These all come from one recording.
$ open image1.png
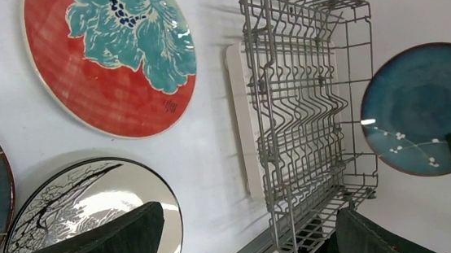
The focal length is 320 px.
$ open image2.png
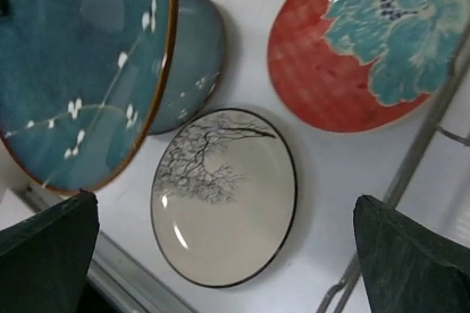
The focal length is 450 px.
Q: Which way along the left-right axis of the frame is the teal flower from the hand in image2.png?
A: right
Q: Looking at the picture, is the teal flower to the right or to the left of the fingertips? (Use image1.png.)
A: left
